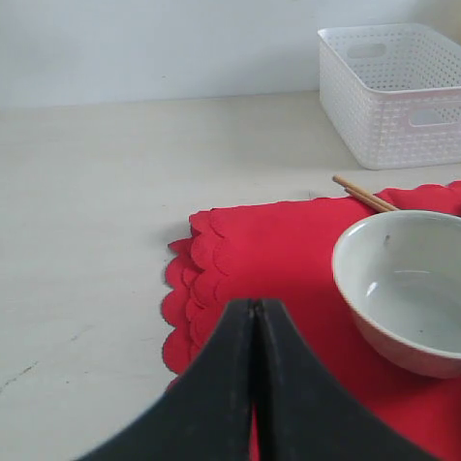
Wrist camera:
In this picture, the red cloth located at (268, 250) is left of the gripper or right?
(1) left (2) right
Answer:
2
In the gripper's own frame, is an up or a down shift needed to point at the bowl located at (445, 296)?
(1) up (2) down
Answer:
2
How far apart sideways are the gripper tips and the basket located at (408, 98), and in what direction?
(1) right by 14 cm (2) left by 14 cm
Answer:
1
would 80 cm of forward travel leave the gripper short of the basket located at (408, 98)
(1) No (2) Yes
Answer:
1
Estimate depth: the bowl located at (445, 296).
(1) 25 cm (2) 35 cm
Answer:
2
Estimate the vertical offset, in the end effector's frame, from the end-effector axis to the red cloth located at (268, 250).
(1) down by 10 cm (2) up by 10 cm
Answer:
1
